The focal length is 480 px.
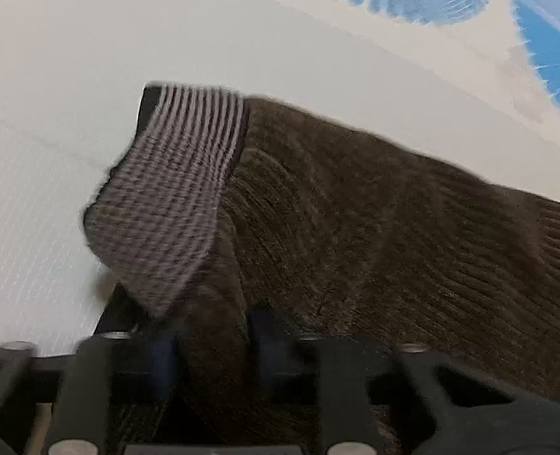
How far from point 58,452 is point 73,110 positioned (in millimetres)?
219

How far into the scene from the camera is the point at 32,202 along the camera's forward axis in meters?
0.217

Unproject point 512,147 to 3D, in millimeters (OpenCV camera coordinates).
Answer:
(186, -60, 343)

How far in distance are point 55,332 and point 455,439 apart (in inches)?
7.61

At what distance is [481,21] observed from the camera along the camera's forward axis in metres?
0.380

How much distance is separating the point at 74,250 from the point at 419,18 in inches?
12.16

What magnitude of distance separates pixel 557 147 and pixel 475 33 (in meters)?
0.122

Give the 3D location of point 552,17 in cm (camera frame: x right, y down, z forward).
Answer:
(31.4, -22.5, 43.5)

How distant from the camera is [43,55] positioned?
23.9cm

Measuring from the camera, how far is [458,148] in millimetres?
321

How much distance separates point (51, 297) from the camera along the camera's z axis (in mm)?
209

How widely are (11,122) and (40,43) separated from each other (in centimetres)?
5.5

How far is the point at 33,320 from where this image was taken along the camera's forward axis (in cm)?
20.3

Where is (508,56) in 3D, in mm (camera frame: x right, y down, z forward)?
(212, -149, 378)

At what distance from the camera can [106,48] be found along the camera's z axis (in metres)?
0.253

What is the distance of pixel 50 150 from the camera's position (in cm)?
22.7

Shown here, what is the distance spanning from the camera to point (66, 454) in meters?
0.058
